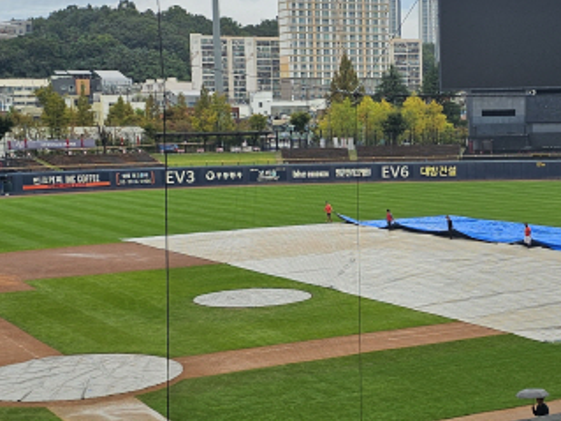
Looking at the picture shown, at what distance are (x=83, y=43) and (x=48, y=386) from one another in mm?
8456

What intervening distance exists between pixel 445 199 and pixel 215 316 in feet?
127

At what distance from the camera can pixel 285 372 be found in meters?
26.8

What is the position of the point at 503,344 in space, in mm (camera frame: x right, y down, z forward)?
(6140, 3687, 28839)

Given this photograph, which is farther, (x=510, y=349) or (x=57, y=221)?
(x=57, y=221)

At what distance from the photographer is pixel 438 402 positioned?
23.7 m

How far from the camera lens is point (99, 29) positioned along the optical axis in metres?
24.6

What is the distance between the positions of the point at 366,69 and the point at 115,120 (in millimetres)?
18739

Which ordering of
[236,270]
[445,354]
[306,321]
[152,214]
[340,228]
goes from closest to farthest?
[445,354], [306,321], [236,270], [340,228], [152,214]

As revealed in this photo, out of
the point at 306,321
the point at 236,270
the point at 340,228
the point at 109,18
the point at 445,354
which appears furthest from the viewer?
the point at 340,228

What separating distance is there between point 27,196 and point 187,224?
1022 inches

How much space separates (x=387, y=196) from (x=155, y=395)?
165 feet

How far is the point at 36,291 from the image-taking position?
1579 inches

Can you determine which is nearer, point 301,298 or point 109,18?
point 109,18

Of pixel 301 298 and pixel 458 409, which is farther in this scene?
pixel 301 298

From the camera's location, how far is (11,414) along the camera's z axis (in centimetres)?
2452

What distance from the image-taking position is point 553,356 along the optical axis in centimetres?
2728

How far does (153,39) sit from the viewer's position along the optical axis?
19921mm

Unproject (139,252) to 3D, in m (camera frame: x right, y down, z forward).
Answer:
(-6.41, 1.97, 50.22)

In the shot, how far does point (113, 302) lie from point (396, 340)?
11.7 meters

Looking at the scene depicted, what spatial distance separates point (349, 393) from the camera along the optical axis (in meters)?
24.8

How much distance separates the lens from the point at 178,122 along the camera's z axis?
5861 cm

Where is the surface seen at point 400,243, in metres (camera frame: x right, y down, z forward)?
(5.60, 1.56, 49.70)
